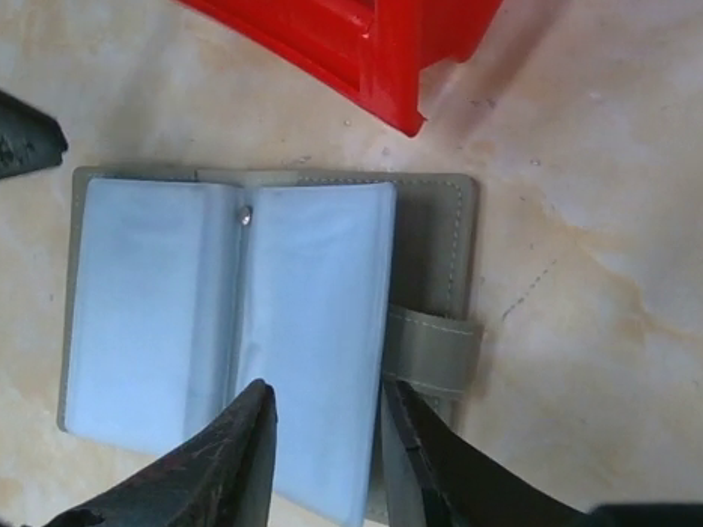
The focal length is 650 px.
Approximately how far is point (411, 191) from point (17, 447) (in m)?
0.21

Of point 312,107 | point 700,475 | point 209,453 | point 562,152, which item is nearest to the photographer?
point 209,453

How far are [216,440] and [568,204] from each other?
4.54 inches

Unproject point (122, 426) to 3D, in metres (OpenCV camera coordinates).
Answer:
(-0.081, 0.058, 0.227)

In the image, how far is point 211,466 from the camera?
9.2 centimetres

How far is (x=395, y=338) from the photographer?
17.8 centimetres

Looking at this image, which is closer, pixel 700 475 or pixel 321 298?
pixel 700 475

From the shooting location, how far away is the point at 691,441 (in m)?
0.16

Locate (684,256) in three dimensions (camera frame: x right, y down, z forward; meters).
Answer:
(0.082, -0.002, 0.160)

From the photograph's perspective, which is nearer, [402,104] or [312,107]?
[402,104]

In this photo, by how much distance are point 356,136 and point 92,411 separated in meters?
0.14

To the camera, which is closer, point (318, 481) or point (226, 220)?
point (318, 481)

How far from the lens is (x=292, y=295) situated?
0.646ft

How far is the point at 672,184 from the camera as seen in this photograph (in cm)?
16.3

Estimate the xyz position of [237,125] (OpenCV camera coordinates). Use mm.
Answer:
(-40, -48, 231)

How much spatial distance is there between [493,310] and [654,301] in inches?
1.63

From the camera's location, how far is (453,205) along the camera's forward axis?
0.19m

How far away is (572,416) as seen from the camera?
0.557 ft

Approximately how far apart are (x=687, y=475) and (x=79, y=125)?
0.825 ft

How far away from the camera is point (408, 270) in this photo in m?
0.19

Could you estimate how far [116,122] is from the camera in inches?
10.25

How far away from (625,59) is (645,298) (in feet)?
0.20

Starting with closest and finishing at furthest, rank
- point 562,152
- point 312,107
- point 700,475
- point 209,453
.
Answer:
point 209,453 < point 700,475 < point 562,152 < point 312,107
